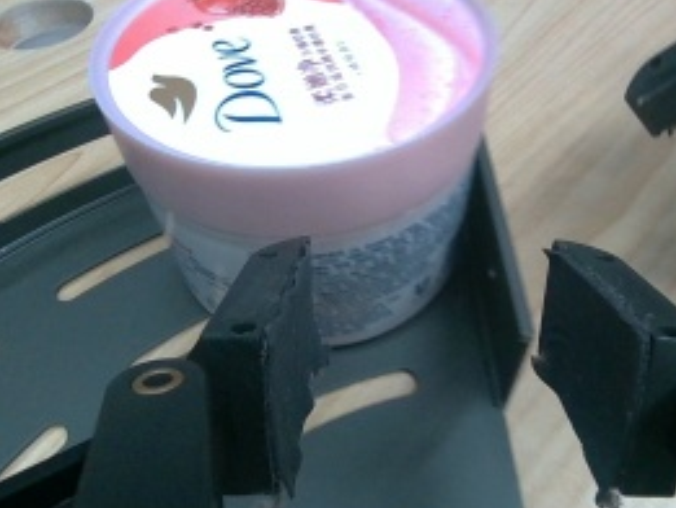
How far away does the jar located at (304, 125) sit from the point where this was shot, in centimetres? I'd estimate 11.7 centimetres.
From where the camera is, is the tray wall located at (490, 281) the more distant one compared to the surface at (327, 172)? Yes.
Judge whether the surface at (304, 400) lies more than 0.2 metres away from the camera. No.
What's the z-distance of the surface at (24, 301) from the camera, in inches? It's 7.1 inches away.
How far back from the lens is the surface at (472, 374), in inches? 6.1 inches or so.
